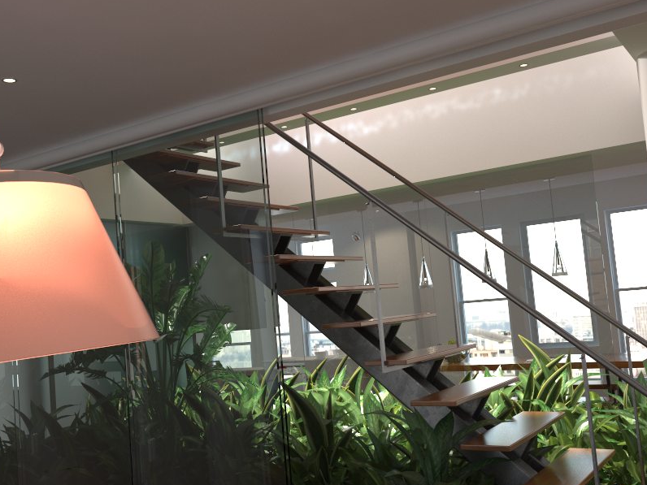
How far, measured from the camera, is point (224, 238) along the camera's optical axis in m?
3.15

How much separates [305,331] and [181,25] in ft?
12.8

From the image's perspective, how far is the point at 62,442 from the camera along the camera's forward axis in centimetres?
372

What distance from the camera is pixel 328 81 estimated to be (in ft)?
9.08

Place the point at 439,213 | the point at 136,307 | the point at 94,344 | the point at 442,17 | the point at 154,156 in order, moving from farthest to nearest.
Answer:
the point at 439,213, the point at 154,156, the point at 442,17, the point at 136,307, the point at 94,344

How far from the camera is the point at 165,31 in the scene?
231 centimetres

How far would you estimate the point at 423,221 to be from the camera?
5.35 meters

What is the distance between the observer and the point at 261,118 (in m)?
3.10

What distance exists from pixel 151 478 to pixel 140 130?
5.31 ft

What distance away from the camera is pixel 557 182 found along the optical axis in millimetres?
4816

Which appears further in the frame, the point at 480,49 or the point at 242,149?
the point at 242,149

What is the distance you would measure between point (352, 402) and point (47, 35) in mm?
2901

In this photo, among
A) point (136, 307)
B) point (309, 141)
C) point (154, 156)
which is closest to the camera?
point (136, 307)

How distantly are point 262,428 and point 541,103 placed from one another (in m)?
2.95

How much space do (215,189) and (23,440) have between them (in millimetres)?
1884

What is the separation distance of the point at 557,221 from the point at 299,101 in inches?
97.6

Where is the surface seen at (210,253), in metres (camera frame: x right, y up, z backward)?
(-0.50, -0.05, -3.19)

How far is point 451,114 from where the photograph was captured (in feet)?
16.7

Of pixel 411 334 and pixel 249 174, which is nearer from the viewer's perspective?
pixel 249 174

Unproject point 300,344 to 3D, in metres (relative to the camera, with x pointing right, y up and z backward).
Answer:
(-0.19, -0.84, -5.92)

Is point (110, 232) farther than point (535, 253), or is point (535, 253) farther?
point (535, 253)

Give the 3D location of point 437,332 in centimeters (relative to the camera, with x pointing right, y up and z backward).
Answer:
(83, -66, -525)

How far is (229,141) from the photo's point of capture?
315 centimetres
